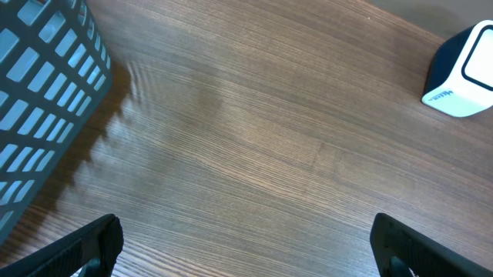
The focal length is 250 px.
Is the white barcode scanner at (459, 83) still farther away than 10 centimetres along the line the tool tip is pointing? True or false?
true
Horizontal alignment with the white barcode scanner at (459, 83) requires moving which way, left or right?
right
